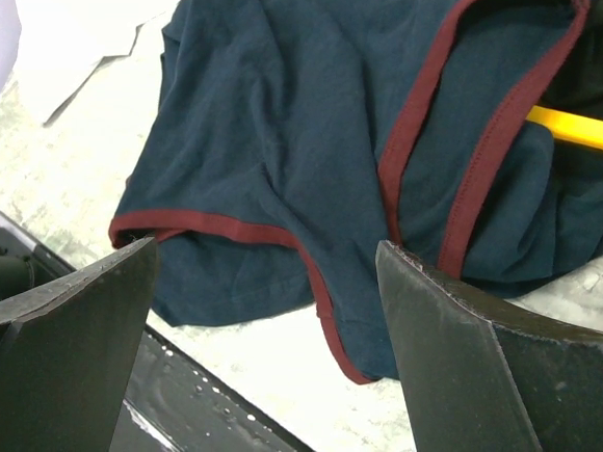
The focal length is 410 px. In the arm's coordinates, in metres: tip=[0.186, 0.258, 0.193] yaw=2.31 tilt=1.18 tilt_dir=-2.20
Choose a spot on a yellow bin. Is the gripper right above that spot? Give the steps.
Yellow bin: at (568, 127)
Where the gripper would land: (363, 276)
Gap right in the picture ≈ 0.121 m
Gap up in the picture ≈ 0.076 m
Picture right, in the arm's axes = (cos(yaw), sin(yaw)) = (cos(2.31), sin(2.31)) = (-0.674, 0.739)
Picture up, in the arm's axes = (-sin(yaw), cos(yaw)) = (-0.739, -0.674)
Move = gap right × picture right + gap up × picture up = 0.121 × (-0.674, 0.739) + 0.076 × (-0.739, -0.674) = (-0.138, 0.038) m
New position = tip + move = (0.186, 0.258) + (-0.138, 0.038) = (0.048, 0.296) m
Distance to move = √((-0.138)² + 0.038²) = 0.143 m
Lined up (within 0.02 m)? 0.143 ≥ 0.02, so no
